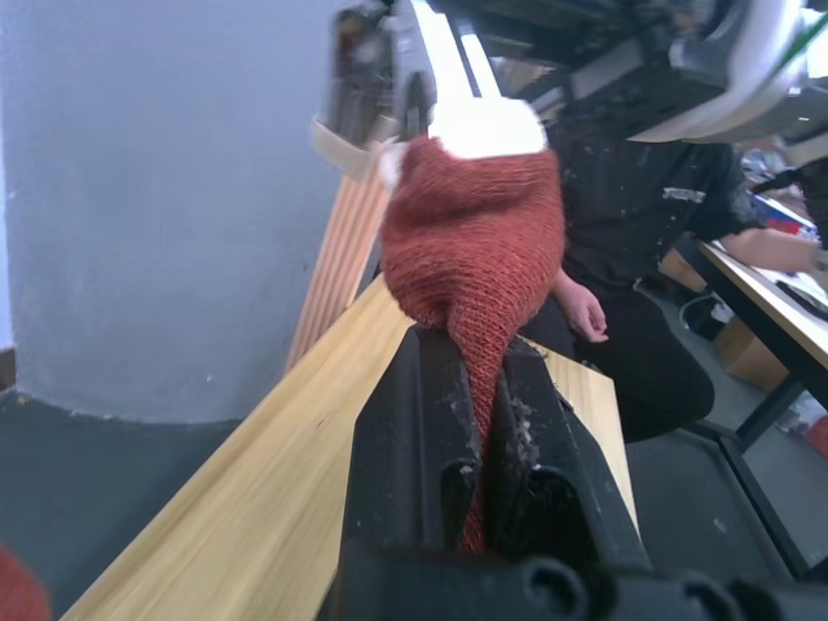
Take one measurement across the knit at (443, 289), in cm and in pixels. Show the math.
True span ≈ 2.5 cm
Edges: (383, 271), (531, 317)
Span in the image = √((531 − 383)² + (317 − 271)²) = 155 px
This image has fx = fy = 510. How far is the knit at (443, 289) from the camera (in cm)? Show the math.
Depth = focal length × true span ÷ span in the image = 510 × 2.5 ÷ 155 = 8.2 cm
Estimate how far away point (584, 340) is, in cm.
95.8
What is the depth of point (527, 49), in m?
0.135
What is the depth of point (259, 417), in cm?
34.1
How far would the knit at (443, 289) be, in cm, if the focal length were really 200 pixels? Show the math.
Depth = focal length × true span ÷ span in the image = 200 × 2.5 ÷ 155 = 3.2 cm
